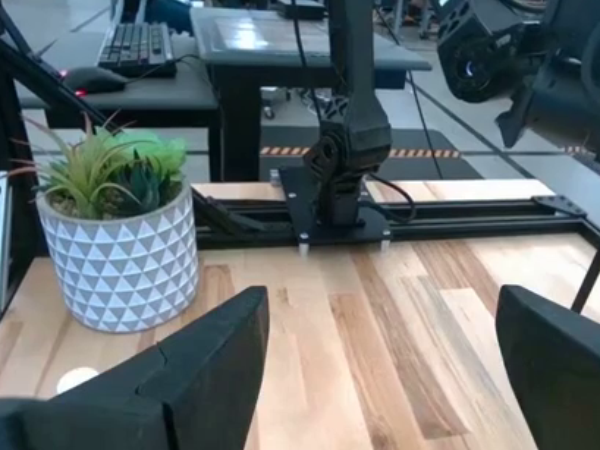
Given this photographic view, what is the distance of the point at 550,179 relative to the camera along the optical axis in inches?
111.21

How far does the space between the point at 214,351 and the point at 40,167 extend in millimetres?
401

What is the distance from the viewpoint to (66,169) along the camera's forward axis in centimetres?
40.8

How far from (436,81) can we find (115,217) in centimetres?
462.2

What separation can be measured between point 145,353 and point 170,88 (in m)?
0.94

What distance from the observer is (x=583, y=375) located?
0.07 metres

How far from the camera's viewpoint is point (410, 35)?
532.3cm

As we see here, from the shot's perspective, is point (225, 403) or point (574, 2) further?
point (574, 2)

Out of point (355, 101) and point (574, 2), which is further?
point (355, 101)

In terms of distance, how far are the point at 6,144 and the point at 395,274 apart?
43.5 cm

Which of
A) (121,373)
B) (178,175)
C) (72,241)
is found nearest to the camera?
(121,373)

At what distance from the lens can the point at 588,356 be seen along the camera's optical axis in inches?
2.68

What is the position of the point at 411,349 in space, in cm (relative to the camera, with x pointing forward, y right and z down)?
(46.2, 11.1, 12.4)

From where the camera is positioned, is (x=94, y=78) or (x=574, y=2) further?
(x=94, y=78)

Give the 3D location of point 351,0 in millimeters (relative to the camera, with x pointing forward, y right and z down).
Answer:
(489, 54, -234)

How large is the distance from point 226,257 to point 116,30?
0.89 m

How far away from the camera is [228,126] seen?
0.93m

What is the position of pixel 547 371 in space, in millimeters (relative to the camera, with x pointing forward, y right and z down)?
(80, 44, 26)

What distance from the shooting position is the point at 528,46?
1.116 ft

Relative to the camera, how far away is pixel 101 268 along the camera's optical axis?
0.42 m

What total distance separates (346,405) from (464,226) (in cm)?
34.1

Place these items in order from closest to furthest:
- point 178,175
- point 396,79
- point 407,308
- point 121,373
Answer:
1. point 121,373
2. point 178,175
3. point 407,308
4. point 396,79

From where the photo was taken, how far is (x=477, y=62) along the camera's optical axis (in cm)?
36.9
